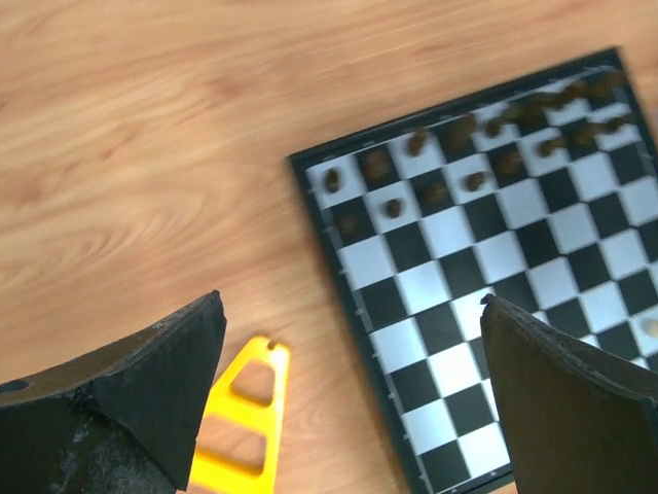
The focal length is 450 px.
the spot at pixel 28,62 depth from viewpoint	38.7 centimeters
the spot at pixel 618,413 distance from viewpoint	7.0 centimeters
distance between the spot at pixel 147,44 and the spot at pixel 423,169	25.9 centimeters
less depth (the spot at pixel 59,374 vs the spot at pixel 487,95)	the spot at pixel 59,374
the spot at pixel 563,366 depth (from camera)	8.8 centimeters
the spot at pixel 563,366–the spot at pixel 618,413 distance	1.8 centimeters
range to the spot at pixel 423,169	36.9 centimeters
